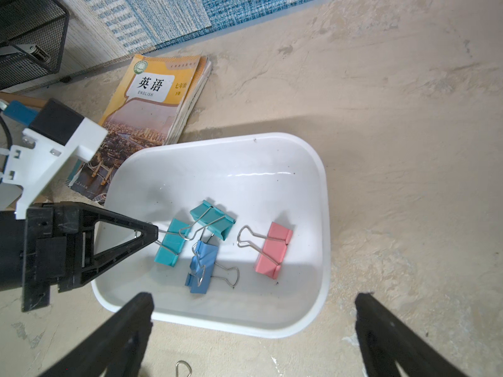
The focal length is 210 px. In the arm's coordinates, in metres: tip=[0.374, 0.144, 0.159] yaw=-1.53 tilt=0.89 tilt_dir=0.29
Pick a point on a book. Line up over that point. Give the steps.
Book: at (144, 118)
Going straight down, the gripper lands at: (294, 293)
Gap right in the image ≈ -0.227 m
Gap up in the image ≈ 0.240 m
Image right, in the arm's axes = (cos(yaw), sin(yaw)) = (cos(-1.53), sin(-1.53)) = (0.041, -0.999)
Image up, in the arm's axes = (-sin(yaw), cos(yaw)) = (0.999, 0.041)
Move = gap right · image right + gap up · image up = -0.227 · (0.041, -0.999) + 0.240 · (0.999, 0.041) = (0.230, 0.237) m
Target = tip + move = (0.374, 0.144) + (0.230, 0.237) = (0.604, 0.381) m
Distance to move = √(0.230² + 0.237²) = 0.330 m
Lined up before moving (within 0.02 m)? 0.330 ≥ 0.02, so no
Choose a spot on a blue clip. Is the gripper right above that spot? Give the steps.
Blue clip: at (167, 254)
Going straight down, the gripper lands at: (294, 293)
Gap right in the image ≈ -0.155 m
Gap up in the image ≈ 0.038 m
Image right, in the arm's axes = (cos(yaw), sin(yaw)) = (cos(-1.53), sin(-1.53)) = (0.041, -0.999)
Image up, in the arm's axes = (-sin(yaw), cos(yaw)) = (0.999, 0.041)
Move = gap right · image right + gap up · image up = -0.155 · (0.041, -0.999) + 0.038 · (0.999, 0.041) = (0.032, 0.156) m
Target = tip + move = (0.374, 0.144) + (0.032, 0.156) = (0.406, 0.300) m
Distance to move = √(0.032² + 0.156²) = 0.159 m
Lined up (within 0.02 m)? 0.159 ≥ 0.02, so no
